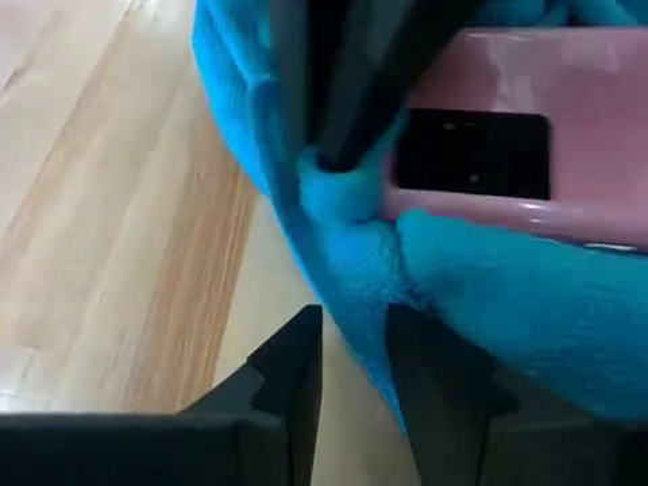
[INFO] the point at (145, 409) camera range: 11.5 centimetres.
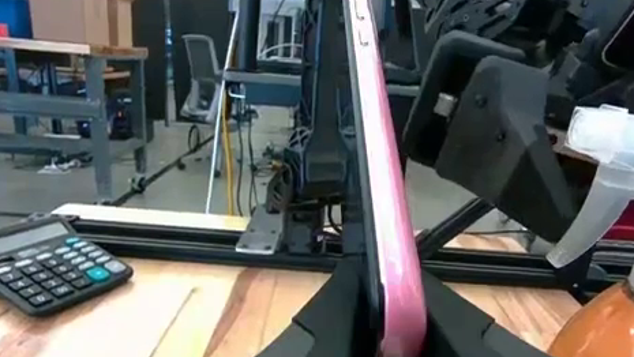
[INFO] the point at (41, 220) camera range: 58.9 centimetres.
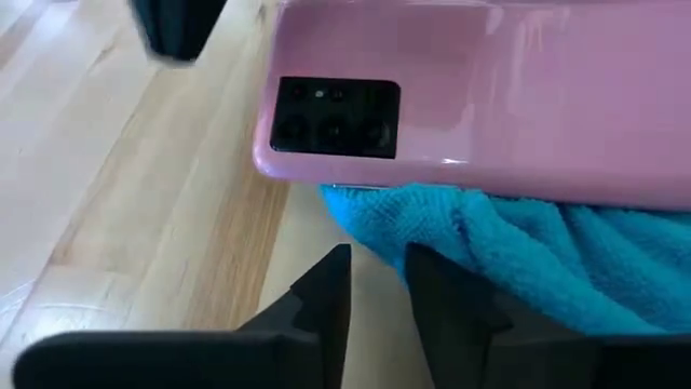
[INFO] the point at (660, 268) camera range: 9.0 centimetres.
